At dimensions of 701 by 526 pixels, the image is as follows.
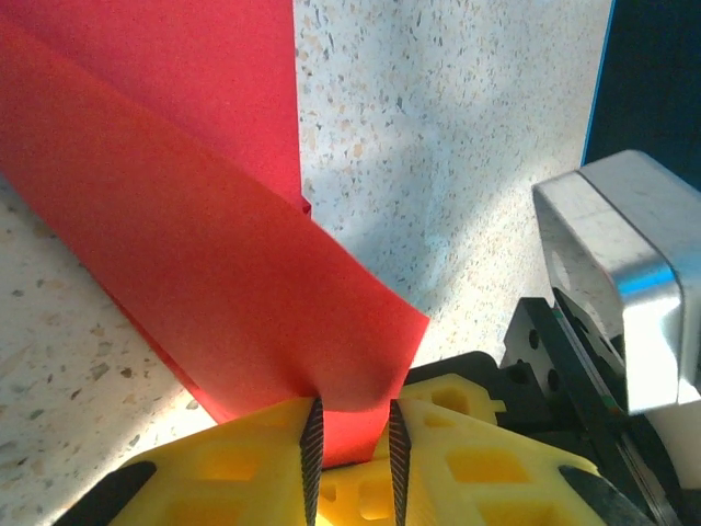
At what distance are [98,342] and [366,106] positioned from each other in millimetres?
95

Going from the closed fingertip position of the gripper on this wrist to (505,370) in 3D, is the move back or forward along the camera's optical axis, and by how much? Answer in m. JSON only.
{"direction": "forward", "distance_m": 0.036}

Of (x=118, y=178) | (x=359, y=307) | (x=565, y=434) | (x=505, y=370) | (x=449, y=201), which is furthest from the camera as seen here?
(x=449, y=201)

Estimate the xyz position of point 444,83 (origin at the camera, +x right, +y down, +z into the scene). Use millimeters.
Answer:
(37, -70, 166)

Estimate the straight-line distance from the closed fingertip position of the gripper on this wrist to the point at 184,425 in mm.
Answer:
41

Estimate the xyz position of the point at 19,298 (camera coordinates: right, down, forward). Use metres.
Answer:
(-0.053, 0.006, 0.067)

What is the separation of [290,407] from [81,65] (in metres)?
0.068

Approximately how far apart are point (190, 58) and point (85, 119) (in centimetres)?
2.8

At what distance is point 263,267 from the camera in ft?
0.235

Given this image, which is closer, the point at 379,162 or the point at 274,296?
the point at 274,296

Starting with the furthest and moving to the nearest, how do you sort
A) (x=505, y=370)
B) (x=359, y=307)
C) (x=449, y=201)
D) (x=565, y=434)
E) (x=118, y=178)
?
(x=449, y=201), (x=505, y=370), (x=565, y=434), (x=359, y=307), (x=118, y=178)

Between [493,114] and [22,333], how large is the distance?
8.39 inches

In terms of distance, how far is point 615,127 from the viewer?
1.644ft

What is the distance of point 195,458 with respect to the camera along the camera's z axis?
0.214 feet

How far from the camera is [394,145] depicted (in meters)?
0.148

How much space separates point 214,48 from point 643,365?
0.101 meters

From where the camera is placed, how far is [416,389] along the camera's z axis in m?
0.129

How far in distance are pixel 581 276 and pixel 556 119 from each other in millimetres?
290

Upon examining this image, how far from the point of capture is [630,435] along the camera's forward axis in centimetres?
11.4

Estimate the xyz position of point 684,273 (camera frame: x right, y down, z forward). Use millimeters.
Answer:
(52, 2, 66)

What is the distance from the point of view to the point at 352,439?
0.106m

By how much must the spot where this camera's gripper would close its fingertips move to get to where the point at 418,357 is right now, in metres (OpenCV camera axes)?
(0.032, 0.012, 0.115)

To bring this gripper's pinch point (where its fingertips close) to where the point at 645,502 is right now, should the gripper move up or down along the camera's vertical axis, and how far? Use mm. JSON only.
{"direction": "down", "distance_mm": 21}

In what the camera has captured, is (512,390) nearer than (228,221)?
No

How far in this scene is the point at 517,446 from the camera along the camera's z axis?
6.9 centimetres

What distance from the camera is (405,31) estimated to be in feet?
0.451

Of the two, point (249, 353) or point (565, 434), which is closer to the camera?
point (249, 353)
